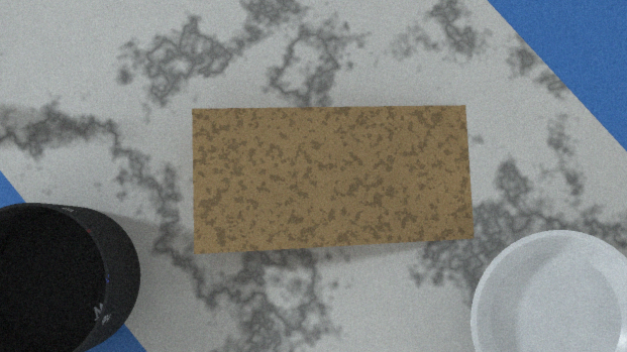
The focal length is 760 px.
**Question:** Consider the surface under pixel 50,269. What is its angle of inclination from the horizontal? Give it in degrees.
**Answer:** 0 deg

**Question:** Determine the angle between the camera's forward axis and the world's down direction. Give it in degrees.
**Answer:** 6 deg

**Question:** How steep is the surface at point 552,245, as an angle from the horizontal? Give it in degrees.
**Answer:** 45 deg

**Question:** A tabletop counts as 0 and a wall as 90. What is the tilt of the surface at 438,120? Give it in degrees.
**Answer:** 13 deg

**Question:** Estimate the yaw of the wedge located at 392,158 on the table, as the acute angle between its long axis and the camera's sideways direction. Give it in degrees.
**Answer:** 2 deg

